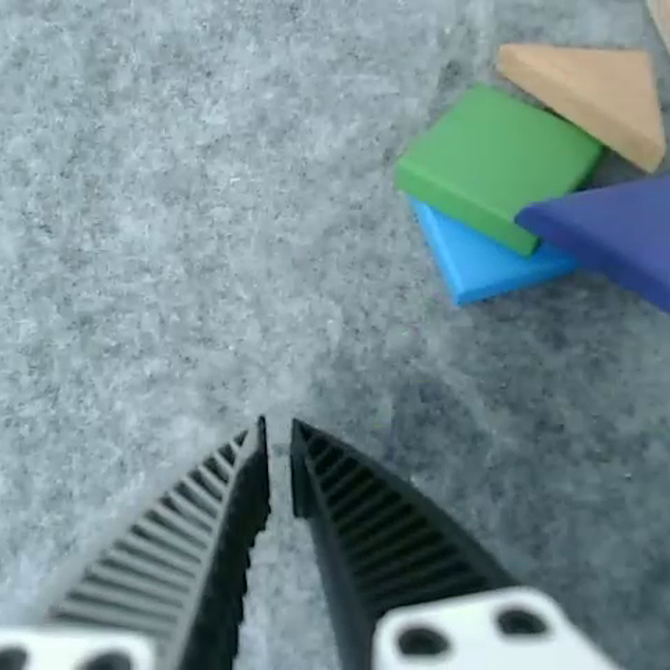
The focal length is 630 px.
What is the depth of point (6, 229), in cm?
16.4
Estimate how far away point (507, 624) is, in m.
0.07
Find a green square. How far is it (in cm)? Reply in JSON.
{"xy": [497, 166], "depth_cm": 13.5}
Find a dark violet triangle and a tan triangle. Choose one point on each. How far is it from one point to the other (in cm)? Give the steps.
Dark violet triangle: pixel (665, 244), depth ≈ 12.0 cm
Tan triangle: pixel (595, 91), depth ≈ 13.6 cm
Gap in the image plane ≈ 3.5 cm
Depth gap = 13.6 - 12.0 = 1.6 cm
Straight-line distance = sqrt(gap in the image plane^2 + depth gap^2) = sqrt(3.5^2 + 1.6^2) = 3.8 cm
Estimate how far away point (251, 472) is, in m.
0.11
